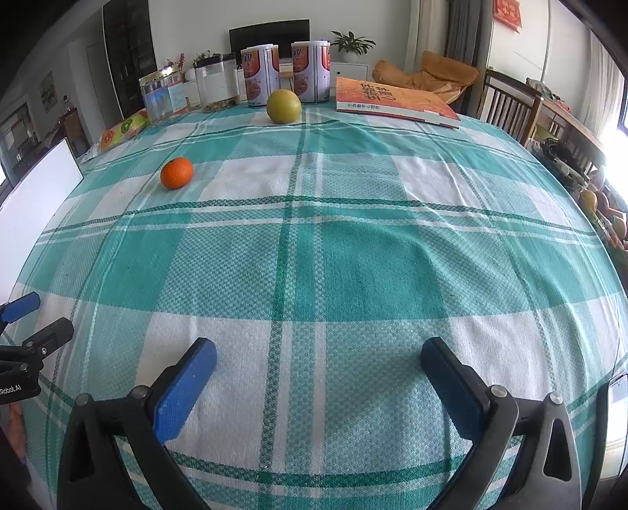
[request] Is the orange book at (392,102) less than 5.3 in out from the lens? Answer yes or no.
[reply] no
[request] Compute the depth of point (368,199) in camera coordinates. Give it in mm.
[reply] approx. 180 mm
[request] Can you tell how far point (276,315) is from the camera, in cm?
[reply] approx. 12.4 cm
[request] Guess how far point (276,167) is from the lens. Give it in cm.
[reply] approx. 20.9 cm
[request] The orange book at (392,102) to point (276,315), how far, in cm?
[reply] approx. 36.0 cm
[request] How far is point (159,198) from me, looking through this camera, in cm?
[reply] approx. 19.2 cm
